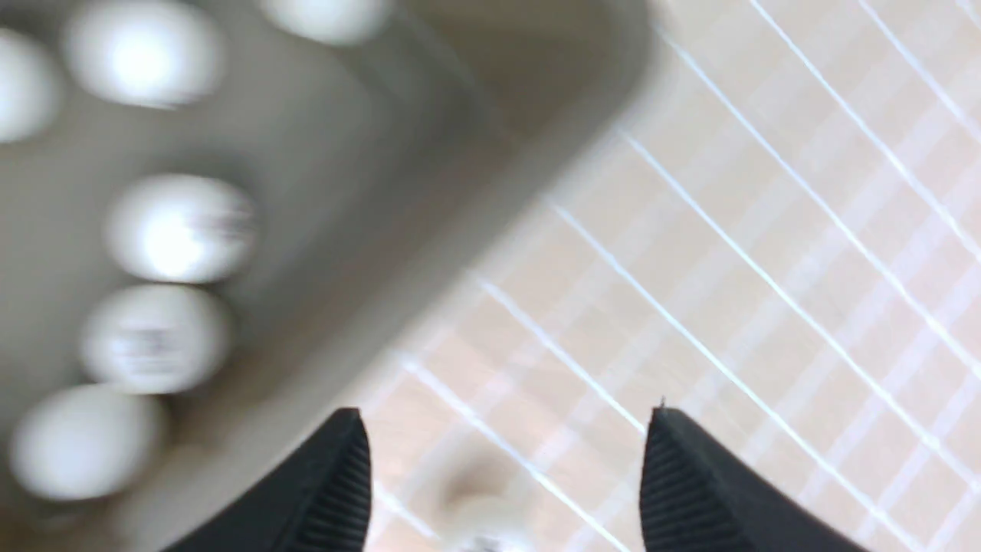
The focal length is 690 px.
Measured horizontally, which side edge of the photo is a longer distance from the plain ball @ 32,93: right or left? right
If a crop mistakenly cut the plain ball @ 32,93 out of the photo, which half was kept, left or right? right
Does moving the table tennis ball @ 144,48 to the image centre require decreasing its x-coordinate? no
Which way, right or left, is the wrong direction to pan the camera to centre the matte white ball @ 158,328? right
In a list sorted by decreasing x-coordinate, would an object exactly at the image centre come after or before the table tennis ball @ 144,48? before
